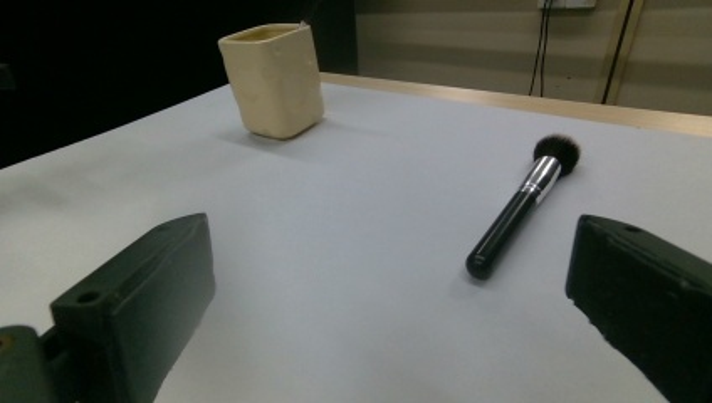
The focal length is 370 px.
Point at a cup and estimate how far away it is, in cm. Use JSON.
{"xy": [267, 52], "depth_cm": 35.7}
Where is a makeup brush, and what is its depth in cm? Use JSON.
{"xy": [556, 151], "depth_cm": 28.7}
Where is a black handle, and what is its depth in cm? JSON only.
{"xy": [481, 259], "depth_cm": 21.4}
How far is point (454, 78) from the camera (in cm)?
153.2
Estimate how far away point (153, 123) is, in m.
0.524
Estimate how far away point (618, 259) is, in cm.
7.0
